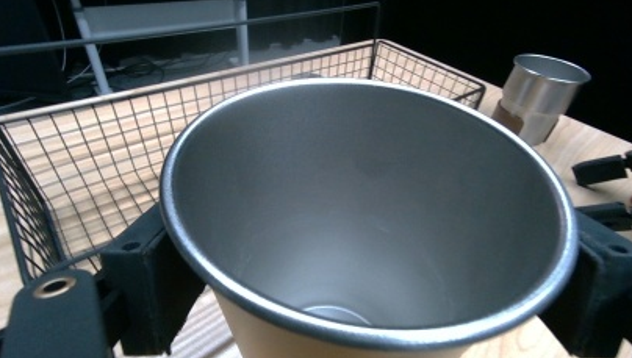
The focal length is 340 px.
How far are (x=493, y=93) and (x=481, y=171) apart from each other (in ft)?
1.645

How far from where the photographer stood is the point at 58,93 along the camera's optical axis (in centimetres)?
136.7

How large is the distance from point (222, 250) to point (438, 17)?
137.7cm

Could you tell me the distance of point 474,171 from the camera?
0.278ft

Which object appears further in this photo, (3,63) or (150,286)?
(3,63)

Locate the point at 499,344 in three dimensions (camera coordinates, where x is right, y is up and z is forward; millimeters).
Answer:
(117, -106, 214)

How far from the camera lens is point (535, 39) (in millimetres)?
970

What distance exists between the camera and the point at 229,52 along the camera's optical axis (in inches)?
84.89

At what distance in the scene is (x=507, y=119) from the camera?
0.397 meters

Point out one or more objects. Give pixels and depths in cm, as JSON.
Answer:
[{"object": "cup", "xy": [362, 227], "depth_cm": 12.0}]

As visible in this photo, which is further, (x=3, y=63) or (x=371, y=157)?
(x=3, y=63)

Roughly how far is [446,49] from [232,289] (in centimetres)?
137.5

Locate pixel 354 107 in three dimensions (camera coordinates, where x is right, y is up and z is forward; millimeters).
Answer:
(11, 21, 98)

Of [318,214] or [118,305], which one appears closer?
[118,305]

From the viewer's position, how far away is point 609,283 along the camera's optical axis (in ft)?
0.196

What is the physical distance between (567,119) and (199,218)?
21.62 inches

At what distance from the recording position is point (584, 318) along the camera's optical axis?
63mm

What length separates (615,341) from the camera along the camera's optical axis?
65 millimetres
